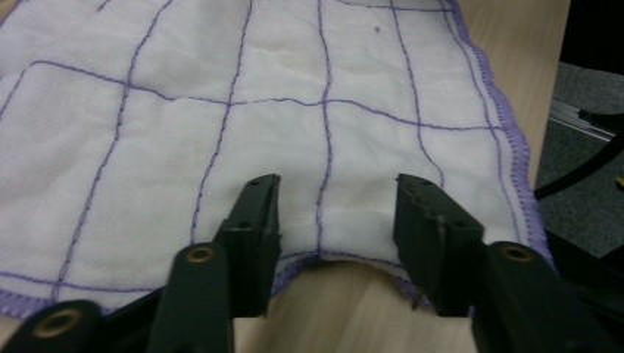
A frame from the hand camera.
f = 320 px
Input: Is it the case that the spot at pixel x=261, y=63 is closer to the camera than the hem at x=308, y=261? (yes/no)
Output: no
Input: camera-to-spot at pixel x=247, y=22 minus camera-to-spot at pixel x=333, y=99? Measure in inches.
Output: Depth difference is 0.9 inches.
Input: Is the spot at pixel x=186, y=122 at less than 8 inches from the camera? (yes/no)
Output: yes
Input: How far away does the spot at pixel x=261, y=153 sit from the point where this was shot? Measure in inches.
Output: Maybe 5.1 inches.
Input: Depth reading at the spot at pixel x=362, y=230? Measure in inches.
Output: Around 4.4 inches.
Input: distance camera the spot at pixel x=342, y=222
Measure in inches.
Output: Somewhere near 4.6 inches.
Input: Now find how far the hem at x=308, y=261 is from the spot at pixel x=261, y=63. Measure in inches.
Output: About 4.0 inches.
